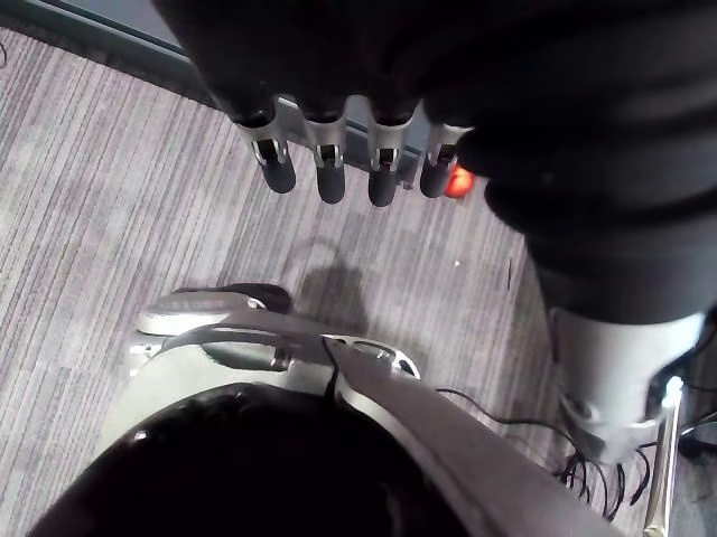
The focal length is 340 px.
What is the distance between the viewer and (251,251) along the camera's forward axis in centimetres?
55.4

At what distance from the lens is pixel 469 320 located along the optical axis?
0.637 metres

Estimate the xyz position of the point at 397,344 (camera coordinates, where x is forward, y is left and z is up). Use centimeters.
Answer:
(60.5, -5.0, -11.7)

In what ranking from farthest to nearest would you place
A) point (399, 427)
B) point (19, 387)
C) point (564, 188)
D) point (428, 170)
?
point (19, 387) → point (428, 170) → point (399, 427) → point (564, 188)

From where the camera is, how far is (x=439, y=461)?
0.100m

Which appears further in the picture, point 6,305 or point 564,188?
point 6,305

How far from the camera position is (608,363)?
0.086m

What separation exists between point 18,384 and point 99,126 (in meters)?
0.384

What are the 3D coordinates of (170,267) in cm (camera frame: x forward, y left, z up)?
(52.6, 30.7, 1.6)

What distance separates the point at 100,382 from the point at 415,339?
0.491 metres

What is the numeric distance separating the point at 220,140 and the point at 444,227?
40.8 centimetres

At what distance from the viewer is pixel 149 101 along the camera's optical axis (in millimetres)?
524

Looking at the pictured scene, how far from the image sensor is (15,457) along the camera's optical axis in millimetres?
454

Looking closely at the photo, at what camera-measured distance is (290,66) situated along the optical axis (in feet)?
0.249

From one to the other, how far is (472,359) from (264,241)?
43.0 centimetres

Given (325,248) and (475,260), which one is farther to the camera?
(475,260)

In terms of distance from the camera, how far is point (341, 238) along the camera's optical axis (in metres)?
0.588

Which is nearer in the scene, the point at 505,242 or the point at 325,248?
the point at 325,248

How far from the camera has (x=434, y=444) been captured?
0.349 ft

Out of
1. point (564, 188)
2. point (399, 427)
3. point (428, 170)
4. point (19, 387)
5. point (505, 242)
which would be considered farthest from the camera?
point (505, 242)

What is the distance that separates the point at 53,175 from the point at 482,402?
2.580ft

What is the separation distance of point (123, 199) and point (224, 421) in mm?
515

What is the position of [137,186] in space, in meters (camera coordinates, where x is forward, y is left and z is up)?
(0.518, 0.353, 0.141)
